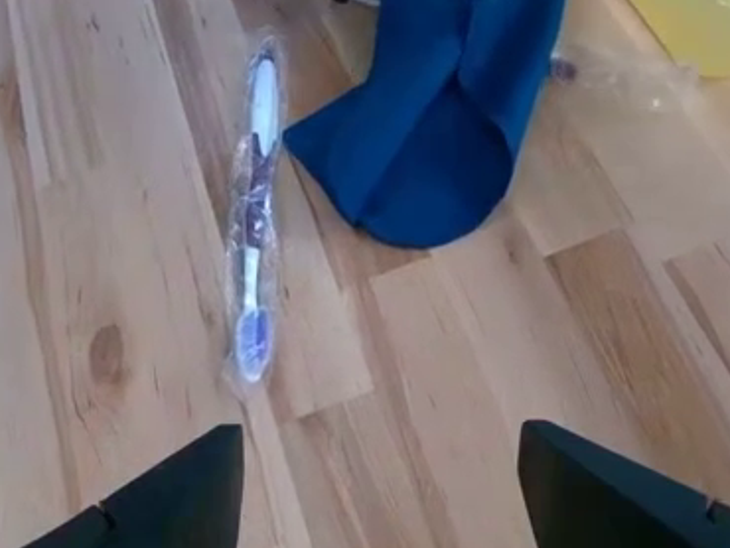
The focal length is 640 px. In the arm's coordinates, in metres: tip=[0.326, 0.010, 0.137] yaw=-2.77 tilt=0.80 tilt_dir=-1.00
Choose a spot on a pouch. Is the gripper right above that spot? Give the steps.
Pouch: at (448, 103)
Spot straight below the gripper: (439, 542)
Gap right in the image ≈ 0.019 m
Gap up in the image ≈ 0.193 m
Image right, in the arm's axes = (cos(yaw), sin(yaw)) = (cos(-2.77), sin(-2.77)) = (-0.932, -0.363)
Image up, in the arm's axes = (-sin(yaw), cos(yaw)) = (0.363, -0.932)
Move = gap right * image right + gap up * image up = 0.019 * (-0.932, -0.363) + 0.193 * (0.363, -0.932) = (0.052, -0.187) m
Goal = tip + move = (0.326, 0.010) + (0.052, -0.187) = (0.378, -0.177) m
Length of the move = sqrt(0.052^2 + (-0.187)^2) = 0.194 m
Lined up (within 0.02 m)? 0.194 >= 0.02, so no
